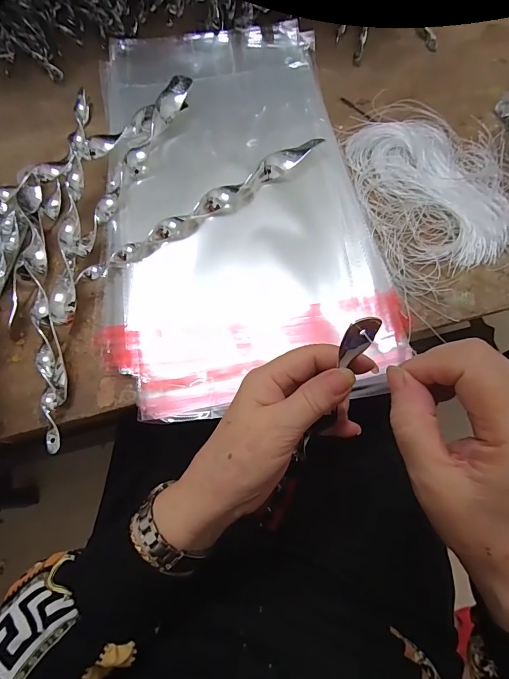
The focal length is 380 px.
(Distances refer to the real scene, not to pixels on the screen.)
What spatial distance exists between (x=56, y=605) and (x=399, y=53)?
25.22 inches

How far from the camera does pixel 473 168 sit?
39.5 cm

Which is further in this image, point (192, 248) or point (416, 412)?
point (192, 248)

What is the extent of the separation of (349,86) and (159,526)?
1.643ft

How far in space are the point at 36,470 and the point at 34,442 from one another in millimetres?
75

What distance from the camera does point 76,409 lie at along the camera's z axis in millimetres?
316

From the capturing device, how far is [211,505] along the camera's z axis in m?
0.218

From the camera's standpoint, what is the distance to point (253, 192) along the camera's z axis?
397 mm

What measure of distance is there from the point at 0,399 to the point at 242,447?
0.232 meters

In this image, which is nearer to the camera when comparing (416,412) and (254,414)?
(416,412)

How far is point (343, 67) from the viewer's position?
0.463m

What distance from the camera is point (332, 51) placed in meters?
0.468

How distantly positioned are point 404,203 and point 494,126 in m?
0.156

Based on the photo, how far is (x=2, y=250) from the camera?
0.359 m

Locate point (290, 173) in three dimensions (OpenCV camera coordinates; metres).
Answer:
(0.037, -0.174, 0.399)

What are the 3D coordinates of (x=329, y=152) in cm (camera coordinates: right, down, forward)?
(7.8, -19.5, 39.7)

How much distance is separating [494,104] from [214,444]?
492 mm

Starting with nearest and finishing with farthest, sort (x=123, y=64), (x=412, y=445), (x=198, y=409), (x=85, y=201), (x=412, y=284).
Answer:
1. (x=412, y=445)
2. (x=198, y=409)
3. (x=412, y=284)
4. (x=85, y=201)
5. (x=123, y=64)

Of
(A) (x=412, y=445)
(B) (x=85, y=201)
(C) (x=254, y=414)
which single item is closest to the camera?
(A) (x=412, y=445)

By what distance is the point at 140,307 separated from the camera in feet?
1.099

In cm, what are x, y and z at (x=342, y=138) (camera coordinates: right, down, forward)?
(9.8, -22.2, 41.9)

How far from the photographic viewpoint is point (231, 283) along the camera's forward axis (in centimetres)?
35.0

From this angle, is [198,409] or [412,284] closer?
[198,409]
